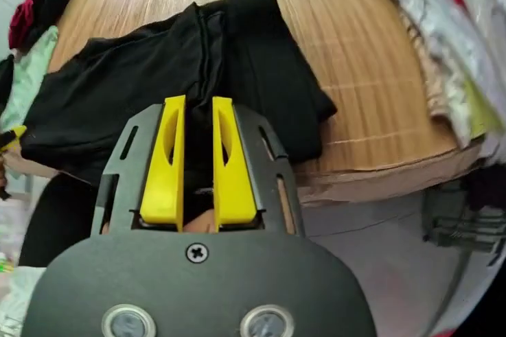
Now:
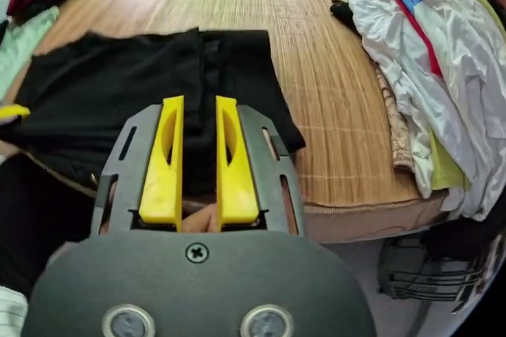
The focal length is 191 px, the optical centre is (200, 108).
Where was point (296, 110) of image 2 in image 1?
[321, 70]
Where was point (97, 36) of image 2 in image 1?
[99, 41]
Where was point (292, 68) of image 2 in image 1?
[307, 22]
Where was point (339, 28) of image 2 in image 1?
out of view
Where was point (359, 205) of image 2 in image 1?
[399, 164]
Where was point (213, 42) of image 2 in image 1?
[215, 14]
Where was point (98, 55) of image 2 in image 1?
[106, 59]
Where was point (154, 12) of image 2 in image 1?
[149, 0]
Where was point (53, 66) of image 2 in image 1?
[66, 85]
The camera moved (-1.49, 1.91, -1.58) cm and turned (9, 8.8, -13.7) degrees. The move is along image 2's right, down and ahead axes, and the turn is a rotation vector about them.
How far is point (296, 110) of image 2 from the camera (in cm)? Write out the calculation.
In image 1: (321, 70)
Lens distortion: too large to triangulate
Estimated depth: about 27.5 cm
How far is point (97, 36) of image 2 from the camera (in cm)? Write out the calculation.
In image 1: (99, 41)
Lens distortion: too large to triangulate
Estimated depth: about 38.4 cm
